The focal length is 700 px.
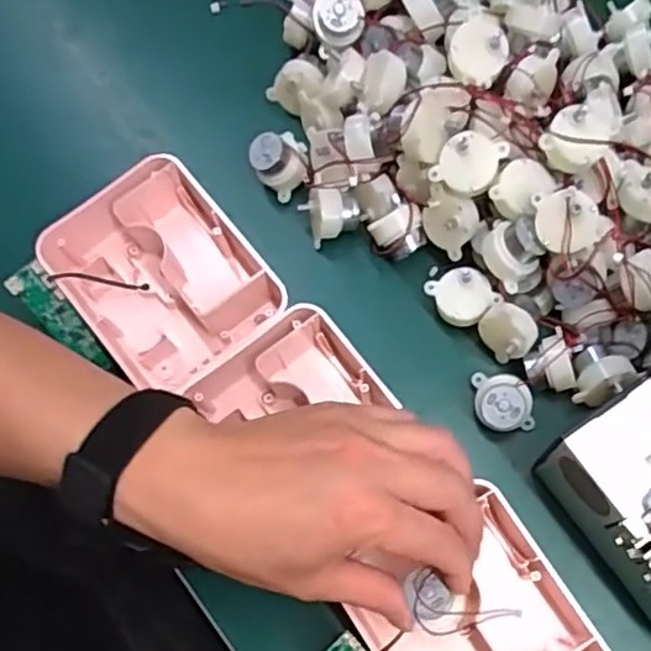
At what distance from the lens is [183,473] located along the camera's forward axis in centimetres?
28.5

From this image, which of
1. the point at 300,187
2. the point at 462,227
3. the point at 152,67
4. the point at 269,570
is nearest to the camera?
the point at 269,570

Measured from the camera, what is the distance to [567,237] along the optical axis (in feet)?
1.21

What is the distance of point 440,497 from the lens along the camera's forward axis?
298 millimetres

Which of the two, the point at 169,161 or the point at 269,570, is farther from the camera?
the point at 169,161

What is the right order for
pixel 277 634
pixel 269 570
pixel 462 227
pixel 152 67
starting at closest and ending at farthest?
pixel 269 570 < pixel 277 634 < pixel 462 227 < pixel 152 67

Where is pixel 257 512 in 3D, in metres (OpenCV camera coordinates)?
(-0.027, 0.077, 0.277)

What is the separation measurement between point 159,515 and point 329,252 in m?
0.22

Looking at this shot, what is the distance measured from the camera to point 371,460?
287 millimetres

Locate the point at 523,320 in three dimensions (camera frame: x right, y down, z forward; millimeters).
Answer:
(110, -1, 383)

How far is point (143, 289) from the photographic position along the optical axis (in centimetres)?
44.5

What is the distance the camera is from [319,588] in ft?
0.98

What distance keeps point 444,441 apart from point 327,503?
0.07 meters

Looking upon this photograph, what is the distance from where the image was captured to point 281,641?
0.37 metres

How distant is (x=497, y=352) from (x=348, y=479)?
16.1cm

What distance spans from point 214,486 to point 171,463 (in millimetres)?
21

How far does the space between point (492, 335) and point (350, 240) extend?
112 mm

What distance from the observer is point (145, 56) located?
2.148ft

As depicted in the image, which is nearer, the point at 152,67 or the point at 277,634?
the point at 277,634

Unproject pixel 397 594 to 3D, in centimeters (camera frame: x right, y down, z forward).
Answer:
(3.4, 12.7, 31.0)

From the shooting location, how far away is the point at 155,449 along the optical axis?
0.29 metres

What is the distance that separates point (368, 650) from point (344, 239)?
0.25 m

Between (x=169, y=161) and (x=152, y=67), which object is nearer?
(x=169, y=161)
